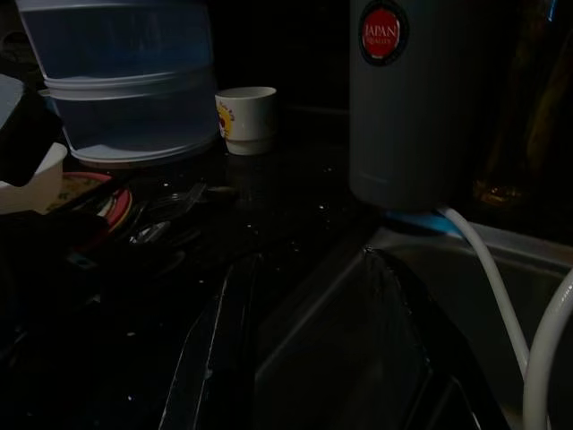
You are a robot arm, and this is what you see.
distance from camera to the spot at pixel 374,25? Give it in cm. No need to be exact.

Roughly 28 cm.

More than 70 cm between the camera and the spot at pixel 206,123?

No

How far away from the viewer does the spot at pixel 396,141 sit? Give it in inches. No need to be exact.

Approximately 13 in.

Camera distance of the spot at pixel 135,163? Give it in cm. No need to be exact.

The spot at pixel 135,163 sits about 48 cm away.

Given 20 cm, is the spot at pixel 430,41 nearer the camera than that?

No

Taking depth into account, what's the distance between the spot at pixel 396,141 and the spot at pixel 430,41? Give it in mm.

Around 84 mm, point to point.

